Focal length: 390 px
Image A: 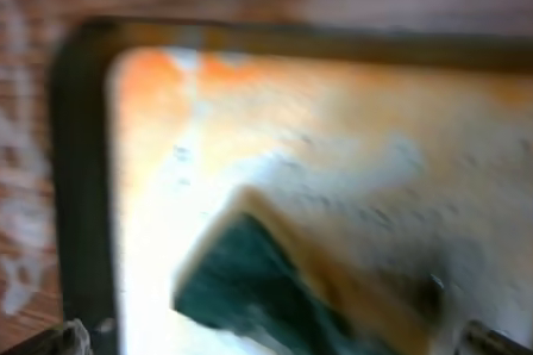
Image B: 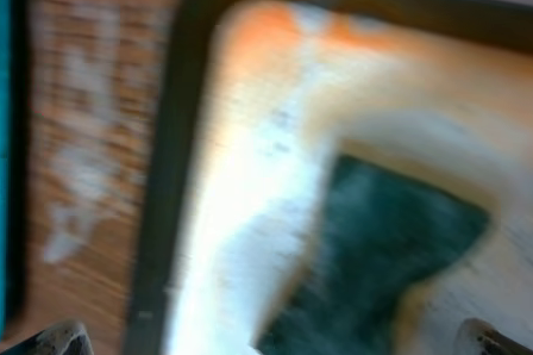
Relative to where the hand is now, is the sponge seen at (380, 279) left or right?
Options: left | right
right
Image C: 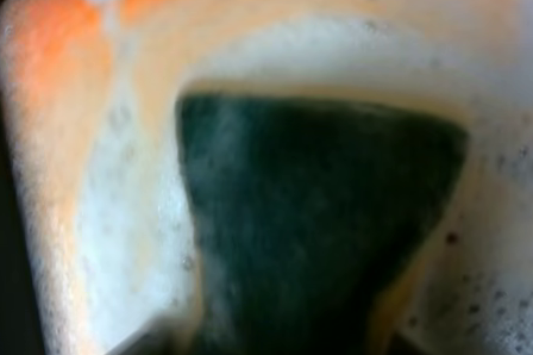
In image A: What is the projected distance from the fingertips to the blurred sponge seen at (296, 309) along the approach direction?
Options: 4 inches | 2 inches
2 inches
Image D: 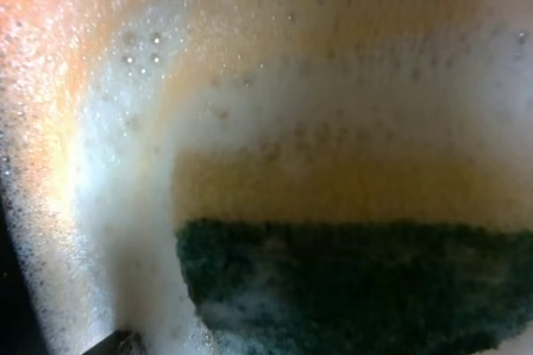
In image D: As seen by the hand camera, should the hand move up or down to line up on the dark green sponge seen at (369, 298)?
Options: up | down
up
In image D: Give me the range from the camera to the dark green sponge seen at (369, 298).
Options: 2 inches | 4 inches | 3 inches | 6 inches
3 inches
